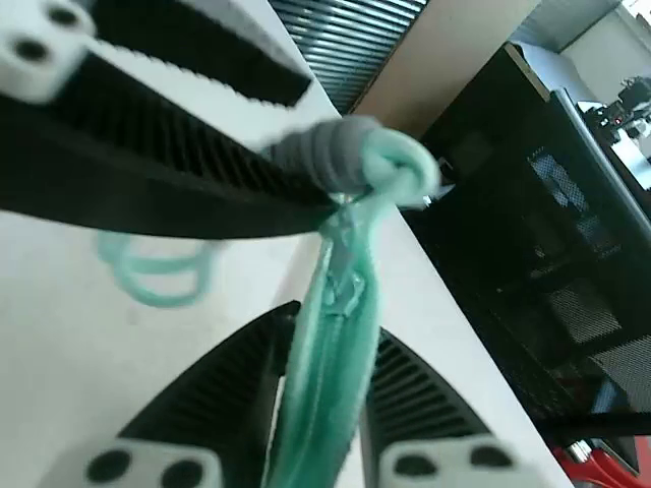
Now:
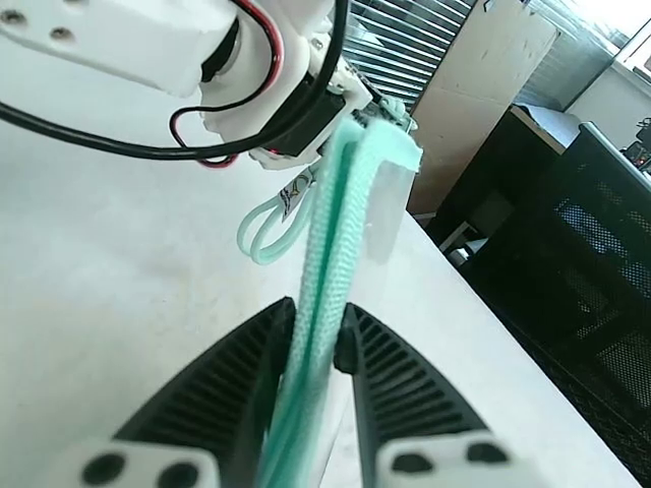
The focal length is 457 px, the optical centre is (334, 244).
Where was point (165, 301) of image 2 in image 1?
[59, 248]
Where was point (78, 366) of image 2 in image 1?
out of view
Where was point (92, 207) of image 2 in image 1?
out of view
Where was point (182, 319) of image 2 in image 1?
[79, 268]
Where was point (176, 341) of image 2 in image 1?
[72, 291]
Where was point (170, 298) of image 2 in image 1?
[65, 245]
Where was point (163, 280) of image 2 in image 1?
[57, 224]
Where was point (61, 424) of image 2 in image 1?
out of view
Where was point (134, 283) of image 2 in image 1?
[24, 228]
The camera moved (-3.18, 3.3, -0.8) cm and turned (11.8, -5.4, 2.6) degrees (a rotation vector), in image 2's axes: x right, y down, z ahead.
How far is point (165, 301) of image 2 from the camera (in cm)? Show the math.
Match in image 1: (59, 248)
Lens distortion: small
Corrected for the turn = (59, 248) rotated by (-11.8, 5.4, -2.6) degrees = (111, 352)
Disparity in x = 111 - 165 = -54 px
Pixels from centre = 111 - 334 = -223 px
Depth = (focal length × move right - pixels from centre × move ahead) / disparity = (457 × (-3.18) - (-223) × (-0.8)) / (-54) = (-1453.26 - 178.4) / (-54) = -1631.66 / (-54) = 30.2 cm
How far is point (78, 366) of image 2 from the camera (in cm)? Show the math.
Match in image 1: out of view, so can't triangulate
Estimated depth ≈ 25.7 cm
